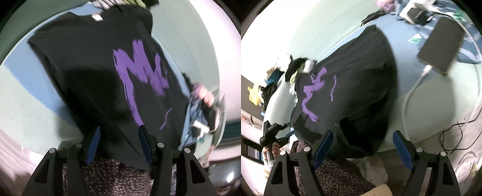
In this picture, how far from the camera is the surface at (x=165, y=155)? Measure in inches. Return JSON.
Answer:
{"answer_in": 2.3}
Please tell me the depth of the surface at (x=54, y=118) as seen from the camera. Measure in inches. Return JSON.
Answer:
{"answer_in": 4.9}
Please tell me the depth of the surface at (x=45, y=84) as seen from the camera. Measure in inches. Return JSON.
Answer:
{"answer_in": 4.8}
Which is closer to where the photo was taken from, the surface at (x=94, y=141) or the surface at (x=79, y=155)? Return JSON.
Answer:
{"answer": "surface at (x=79, y=155)"}
